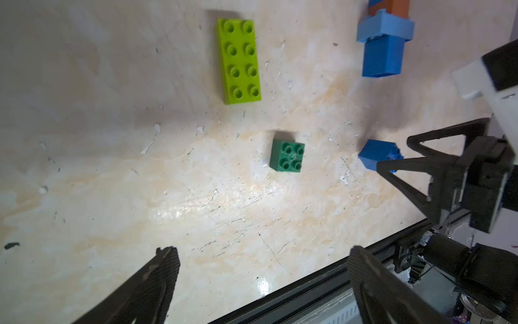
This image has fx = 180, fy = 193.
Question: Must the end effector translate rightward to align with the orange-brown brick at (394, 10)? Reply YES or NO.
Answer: YES.

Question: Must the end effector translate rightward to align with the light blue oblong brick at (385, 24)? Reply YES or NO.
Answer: YES.

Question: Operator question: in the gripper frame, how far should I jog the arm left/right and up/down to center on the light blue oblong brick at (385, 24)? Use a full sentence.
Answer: Move the gripper 5.6 inches to the right and 4.7 inches up.

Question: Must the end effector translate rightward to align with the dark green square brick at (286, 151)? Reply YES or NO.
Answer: YES.

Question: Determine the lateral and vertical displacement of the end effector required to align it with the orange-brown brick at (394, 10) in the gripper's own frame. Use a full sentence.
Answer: The gripper should go 6.1 inches to the right and 5.3 inches up.

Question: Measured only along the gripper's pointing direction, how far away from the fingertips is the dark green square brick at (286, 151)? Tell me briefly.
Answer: About 4.5 inches, forward only.

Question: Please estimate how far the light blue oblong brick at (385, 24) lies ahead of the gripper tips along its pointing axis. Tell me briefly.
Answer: Approx. 7.2 inches.

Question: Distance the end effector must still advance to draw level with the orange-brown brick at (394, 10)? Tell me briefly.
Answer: Looks like 7.6 inches.

